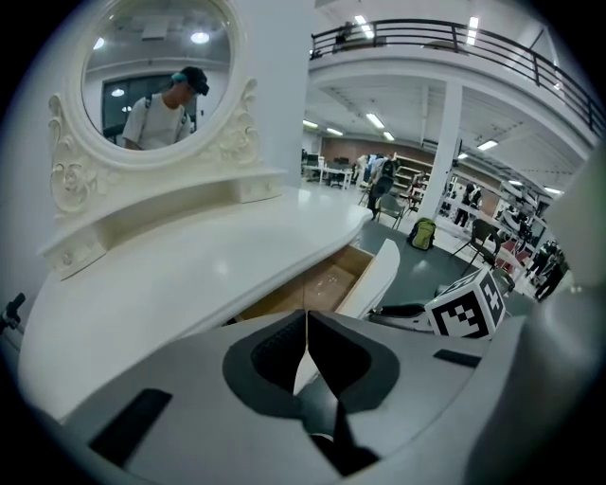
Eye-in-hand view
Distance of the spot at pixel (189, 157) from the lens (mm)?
Close to 305 millimeters.
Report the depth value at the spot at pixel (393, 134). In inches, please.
153.9 inches from the camera.
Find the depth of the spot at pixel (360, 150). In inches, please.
Around 180.1 inches.
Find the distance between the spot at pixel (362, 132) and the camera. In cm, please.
425.7 centimeters from the camera.
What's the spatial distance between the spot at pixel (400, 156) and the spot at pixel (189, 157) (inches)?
It comes to 245.1 inches.
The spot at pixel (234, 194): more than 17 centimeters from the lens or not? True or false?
True.
